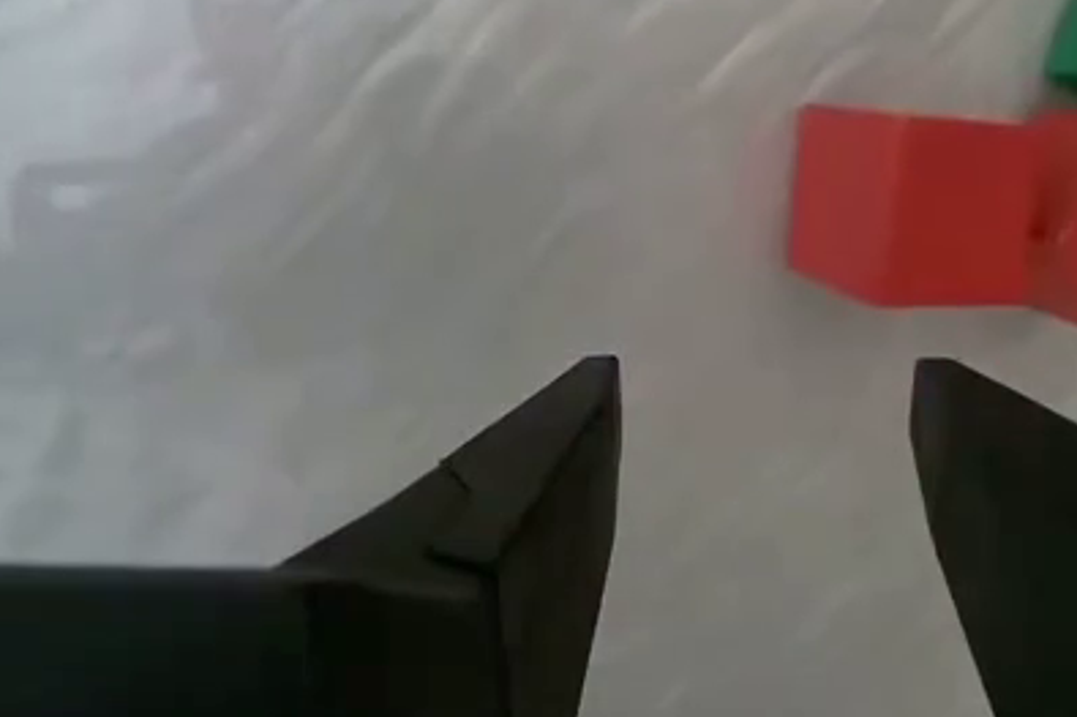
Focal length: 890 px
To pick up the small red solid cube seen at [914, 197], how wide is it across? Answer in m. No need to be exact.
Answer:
Roughly 0.04 m
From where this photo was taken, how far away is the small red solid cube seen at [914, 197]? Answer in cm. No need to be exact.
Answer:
Roughly 14 cm
